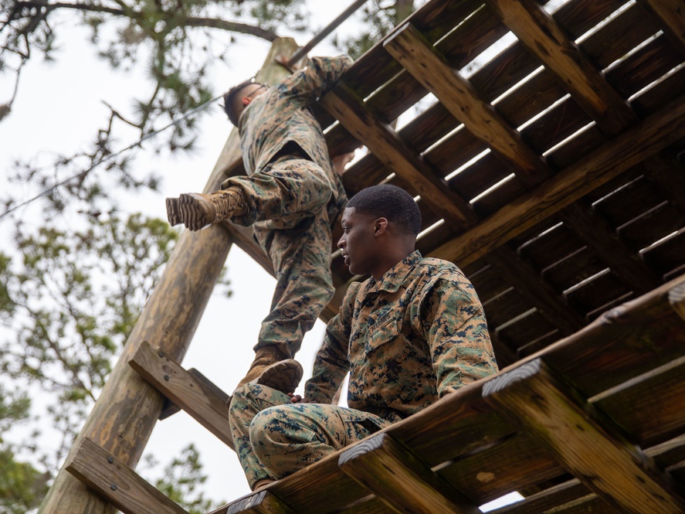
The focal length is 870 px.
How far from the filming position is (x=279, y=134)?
18.4 feet

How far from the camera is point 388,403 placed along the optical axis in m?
3.67

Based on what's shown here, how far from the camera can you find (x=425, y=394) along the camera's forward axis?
143 inches

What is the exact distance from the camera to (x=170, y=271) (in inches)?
243

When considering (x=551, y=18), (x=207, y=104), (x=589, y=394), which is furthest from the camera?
(x=207, y=104)

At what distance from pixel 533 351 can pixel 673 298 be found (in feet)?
13.5

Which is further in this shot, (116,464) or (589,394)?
(116,464)

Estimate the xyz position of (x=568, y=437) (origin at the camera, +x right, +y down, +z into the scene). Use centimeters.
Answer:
(69, 55, 265)

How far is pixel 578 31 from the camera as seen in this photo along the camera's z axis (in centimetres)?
487

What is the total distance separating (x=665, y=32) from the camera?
4.79 m

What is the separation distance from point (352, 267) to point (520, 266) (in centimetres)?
200

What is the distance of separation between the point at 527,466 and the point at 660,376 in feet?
1.94

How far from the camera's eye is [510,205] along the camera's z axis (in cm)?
550

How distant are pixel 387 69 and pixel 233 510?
9.77ft

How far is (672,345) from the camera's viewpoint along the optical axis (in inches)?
96.0

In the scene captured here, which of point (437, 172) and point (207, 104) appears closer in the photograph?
point (437, 172)

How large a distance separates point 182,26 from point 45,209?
92.6 inches

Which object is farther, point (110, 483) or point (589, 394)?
point (110, 483)

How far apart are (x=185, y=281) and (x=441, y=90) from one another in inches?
87.6

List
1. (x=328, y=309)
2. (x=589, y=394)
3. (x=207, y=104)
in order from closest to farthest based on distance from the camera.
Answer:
(x=589, y=394) → (x=328, y=309) → (x=207, y=104)

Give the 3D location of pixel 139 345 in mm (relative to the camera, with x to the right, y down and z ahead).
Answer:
(-1289, 563, 5478)

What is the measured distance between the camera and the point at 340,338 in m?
4.36

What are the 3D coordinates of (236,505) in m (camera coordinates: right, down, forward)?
(-0.44, 1.03, 3.58)
